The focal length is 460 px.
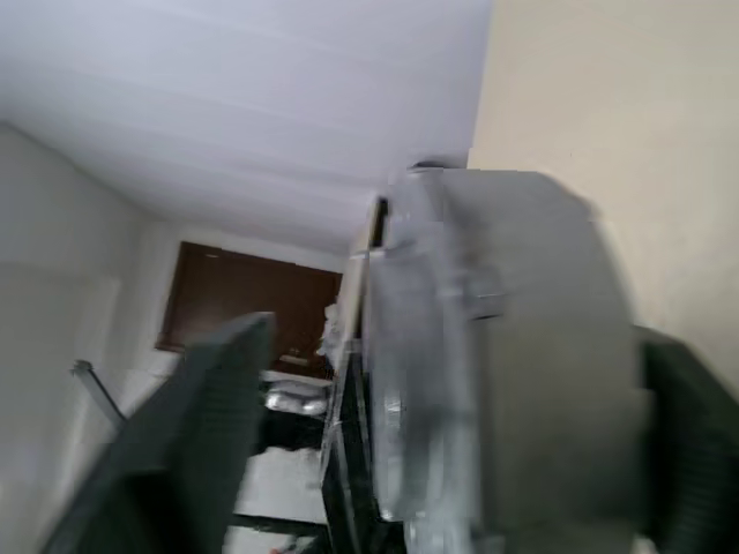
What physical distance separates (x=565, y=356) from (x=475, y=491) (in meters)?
0.024

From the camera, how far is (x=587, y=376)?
2.67 inches

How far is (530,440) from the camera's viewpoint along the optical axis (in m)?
0.064

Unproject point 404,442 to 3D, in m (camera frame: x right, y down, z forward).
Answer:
(0.007, 0.028, 0.078)

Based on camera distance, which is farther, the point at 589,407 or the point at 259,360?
the point at 259,360

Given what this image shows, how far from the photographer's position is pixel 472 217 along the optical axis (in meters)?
0.072

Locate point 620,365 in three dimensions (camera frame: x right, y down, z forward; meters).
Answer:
(0.039, 0.013, 0.069)

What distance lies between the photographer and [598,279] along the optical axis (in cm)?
7.1

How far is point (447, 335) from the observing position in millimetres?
68

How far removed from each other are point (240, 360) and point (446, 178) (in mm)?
50

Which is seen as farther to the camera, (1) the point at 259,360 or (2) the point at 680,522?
(1) the point at 259,360

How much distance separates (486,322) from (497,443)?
17 millimetres

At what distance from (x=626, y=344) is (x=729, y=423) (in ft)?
0.052

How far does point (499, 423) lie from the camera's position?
64 millimetres

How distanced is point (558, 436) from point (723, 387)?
0.087 ft

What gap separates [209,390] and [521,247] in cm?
5.4

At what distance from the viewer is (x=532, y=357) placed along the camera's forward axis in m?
0.066

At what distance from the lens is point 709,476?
0.062m

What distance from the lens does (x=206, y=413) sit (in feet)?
0.229

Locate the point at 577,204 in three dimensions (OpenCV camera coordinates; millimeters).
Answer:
(36, -13, 76)
